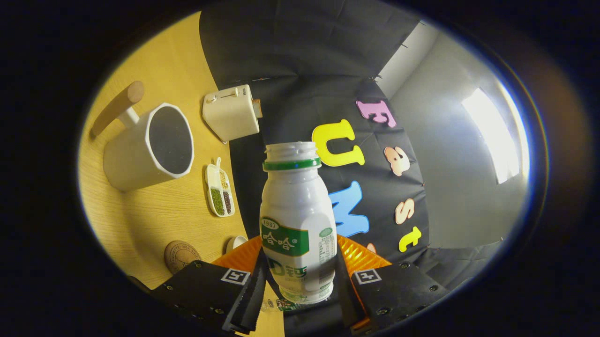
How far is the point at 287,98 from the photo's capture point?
1.013 meters

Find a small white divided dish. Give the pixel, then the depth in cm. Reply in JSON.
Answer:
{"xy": [219, 189], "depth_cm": 41.1}

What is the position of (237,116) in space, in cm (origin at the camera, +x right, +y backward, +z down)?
(-23.1, -47.0, -23.4)

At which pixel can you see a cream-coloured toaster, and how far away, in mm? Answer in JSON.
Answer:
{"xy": [230, 112], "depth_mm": 439}

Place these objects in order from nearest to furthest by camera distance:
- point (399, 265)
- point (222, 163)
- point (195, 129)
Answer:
point (399, 265) < point (195, 129) < point (222, 163)

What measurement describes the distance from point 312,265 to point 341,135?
1.037 metres

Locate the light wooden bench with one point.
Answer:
(154, 211)

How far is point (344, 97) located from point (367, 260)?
4.566ft

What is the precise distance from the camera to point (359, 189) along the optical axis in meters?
0.929

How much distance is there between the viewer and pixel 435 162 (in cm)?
174.3

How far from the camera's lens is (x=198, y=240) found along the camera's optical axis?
0.688ft

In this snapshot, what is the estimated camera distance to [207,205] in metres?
0.320

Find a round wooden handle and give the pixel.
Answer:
(119, 107)

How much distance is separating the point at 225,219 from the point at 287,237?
0.406m

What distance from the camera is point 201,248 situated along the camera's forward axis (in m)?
0.203

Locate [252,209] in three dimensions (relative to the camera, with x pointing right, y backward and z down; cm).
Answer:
(-27.3, -77.8, 21.7)

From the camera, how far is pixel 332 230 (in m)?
0.098

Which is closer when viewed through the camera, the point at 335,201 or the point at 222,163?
the point at 222,163

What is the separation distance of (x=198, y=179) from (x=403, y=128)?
1.619m

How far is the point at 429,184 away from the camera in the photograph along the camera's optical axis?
1.830 metres

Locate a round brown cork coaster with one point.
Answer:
(180,255)

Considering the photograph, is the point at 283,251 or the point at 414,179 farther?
the point at 414,179
